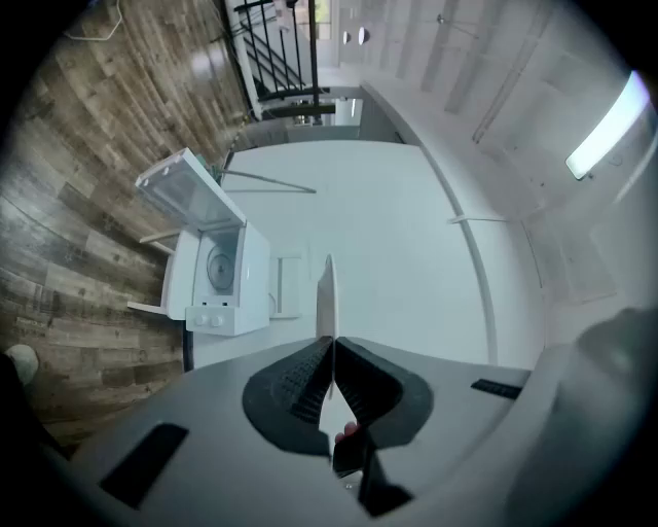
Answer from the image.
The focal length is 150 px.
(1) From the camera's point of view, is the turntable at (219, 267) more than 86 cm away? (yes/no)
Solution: No
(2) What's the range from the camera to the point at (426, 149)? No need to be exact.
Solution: 127 cm
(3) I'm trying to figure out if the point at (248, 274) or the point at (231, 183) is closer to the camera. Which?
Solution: The point at (248, 274)
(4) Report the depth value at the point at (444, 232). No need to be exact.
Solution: 99 cm
